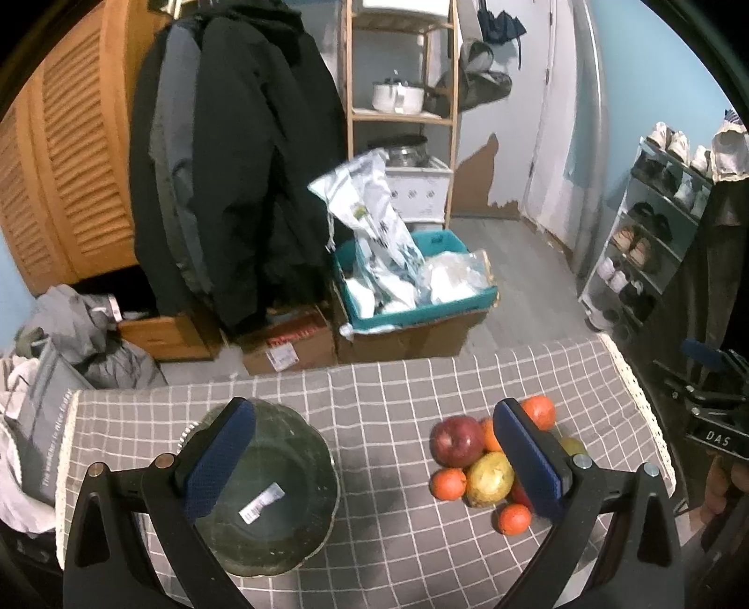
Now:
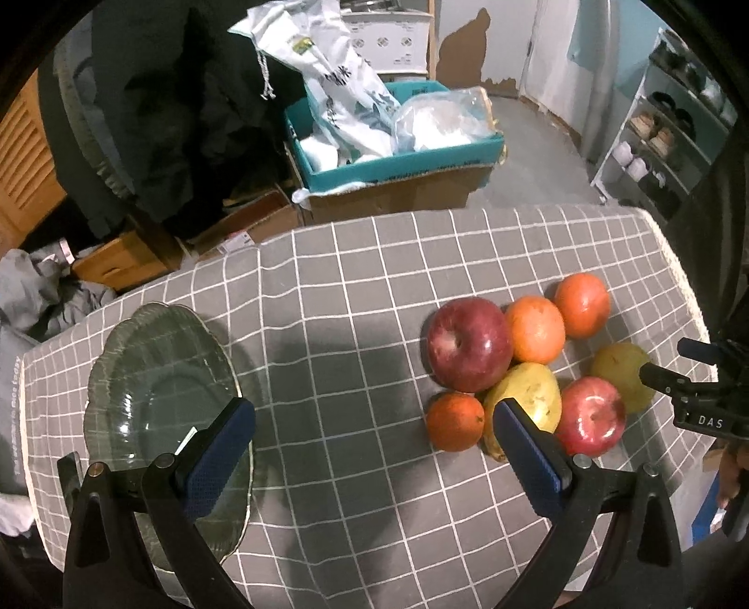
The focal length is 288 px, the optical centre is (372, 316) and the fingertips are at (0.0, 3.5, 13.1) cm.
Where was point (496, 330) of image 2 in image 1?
[474, 433]
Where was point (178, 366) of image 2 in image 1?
[265, 442]
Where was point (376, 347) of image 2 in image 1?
[404, 442]
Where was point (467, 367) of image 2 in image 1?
[456, 453]
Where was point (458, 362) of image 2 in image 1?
[451, 451]
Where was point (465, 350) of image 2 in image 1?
[455, 444]
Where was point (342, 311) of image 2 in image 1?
[384, 420]
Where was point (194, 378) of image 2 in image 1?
[277, 451]
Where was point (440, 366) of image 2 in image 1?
[441, 453]
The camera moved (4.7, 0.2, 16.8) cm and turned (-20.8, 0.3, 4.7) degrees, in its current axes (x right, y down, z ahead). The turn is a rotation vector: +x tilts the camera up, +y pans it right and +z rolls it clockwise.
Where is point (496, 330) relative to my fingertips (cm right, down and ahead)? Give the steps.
In image 1: (474, 433)
Lens distortion: too large to triangulate
Depth ≈ 18.5 cm
Right of the camera ≈ 8.5 cm
Down from the camera ≈ 1.0 cm
Offset = (right, down, depth) − fingertips = (8.5, 1.0, 18.5) − (0.0, 3.5, 13.1) = (8.5, -2.5, 5.4) cm
Would closing now pinch that exact spot? no
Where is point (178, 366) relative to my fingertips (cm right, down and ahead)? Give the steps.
In image 1: (265, 442)
Lens distortion: too large to triangulate
Depth ≈ 23.0 cm
Right of the camera ≈ -18.9 cm
Down from the camera ≈ 4.9 cm
Offset = (right, down, depth) − fingertips = (-18.9, 4.9, 23.0) − (0.0, 3.5, 13.1) = (-18.9, 1.4, 9.9) cm
Would closing now pinch that exact spot? no
